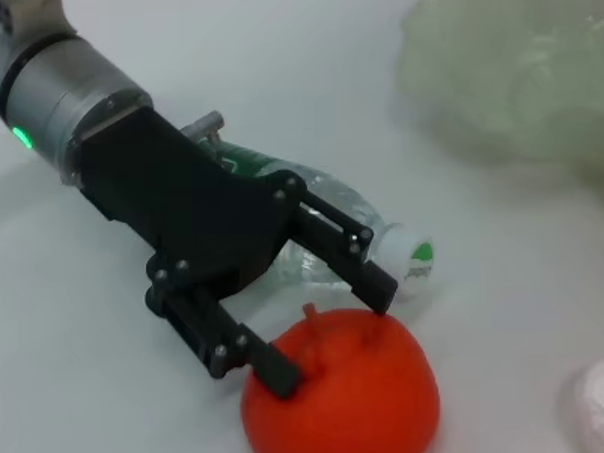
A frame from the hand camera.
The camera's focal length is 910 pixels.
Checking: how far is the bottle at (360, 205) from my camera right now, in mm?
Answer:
473
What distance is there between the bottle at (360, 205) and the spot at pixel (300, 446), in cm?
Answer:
14.6
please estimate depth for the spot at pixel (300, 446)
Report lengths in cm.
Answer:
37.2
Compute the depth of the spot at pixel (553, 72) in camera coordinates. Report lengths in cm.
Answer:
60.1
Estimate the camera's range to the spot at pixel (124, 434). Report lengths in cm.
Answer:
44.8
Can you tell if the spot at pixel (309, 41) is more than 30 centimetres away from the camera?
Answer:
yes
